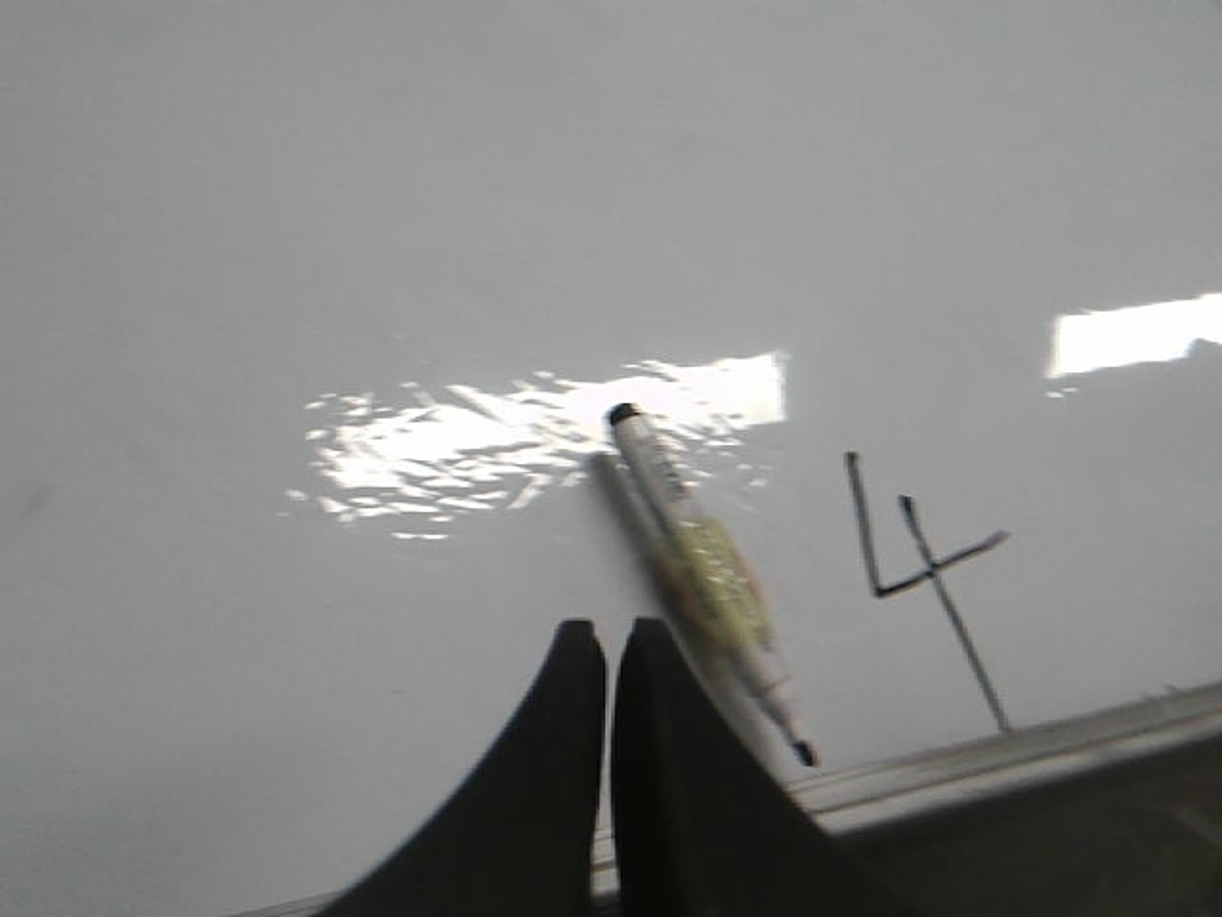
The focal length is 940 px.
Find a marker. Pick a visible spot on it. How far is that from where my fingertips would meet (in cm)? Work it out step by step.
Where the fingertips would meet: at (608, 688), depth ~ 11.6 cm
Marker: at (707, 568), depth ~ 30.7 cm
Ahead = object depth - fingertip depth = 30.7 - 11.6 = 19.1 cm
Right of the fingertips ~ 3.2 cm
Down from the fingertips ~ 1.5 cm
Straight-line distance = sqrt(ahead**2 + right**2 + down**2) = sqrt(19.1**2 + 3.2**2 + 1.5**2) = 19.4 cm
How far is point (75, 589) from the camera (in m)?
0.283
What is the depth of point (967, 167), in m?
0.463
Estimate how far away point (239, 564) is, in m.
0.297
